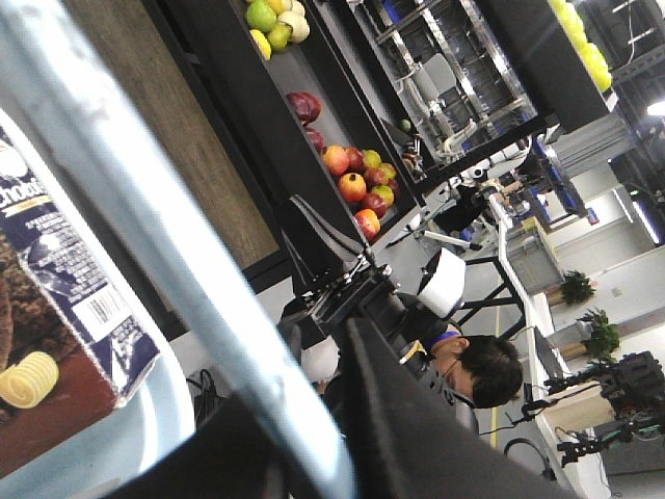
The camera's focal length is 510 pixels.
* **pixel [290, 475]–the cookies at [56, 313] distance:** 6.0 in
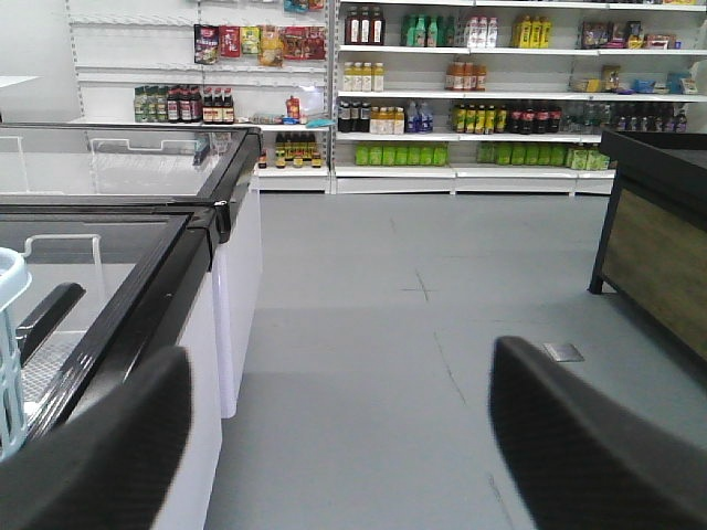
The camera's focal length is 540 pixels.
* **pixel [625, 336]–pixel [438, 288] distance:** 31.0 in
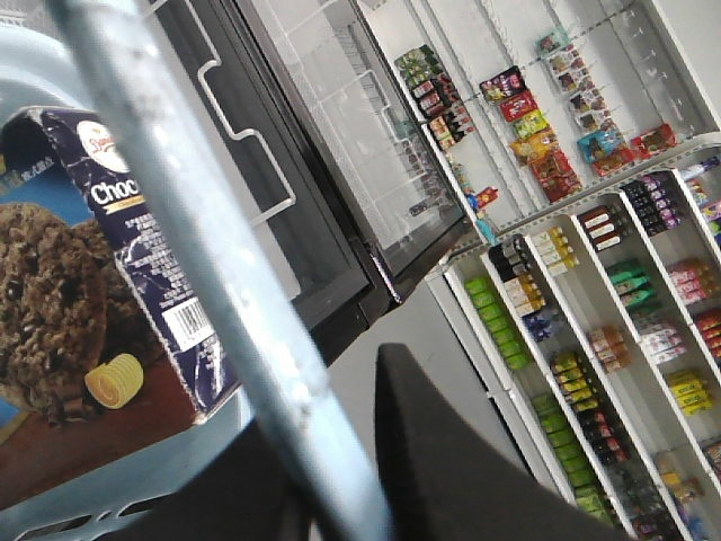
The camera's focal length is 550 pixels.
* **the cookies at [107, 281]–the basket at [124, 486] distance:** 4.9 in
